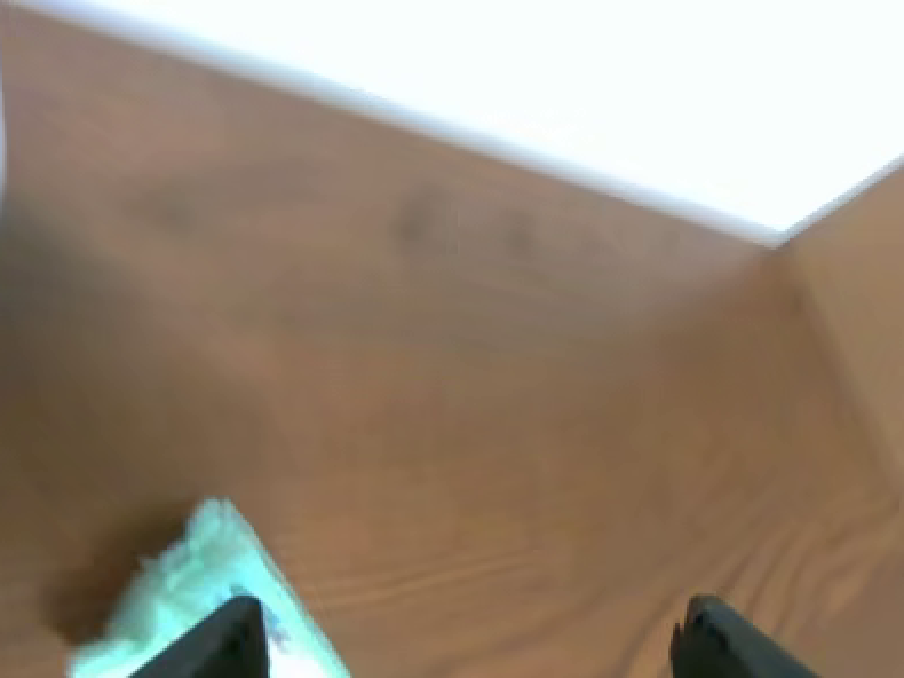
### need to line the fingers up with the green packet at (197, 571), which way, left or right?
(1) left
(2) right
1

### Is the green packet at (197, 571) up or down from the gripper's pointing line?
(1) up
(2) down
2

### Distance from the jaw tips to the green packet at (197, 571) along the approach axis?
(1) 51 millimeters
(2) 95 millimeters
2

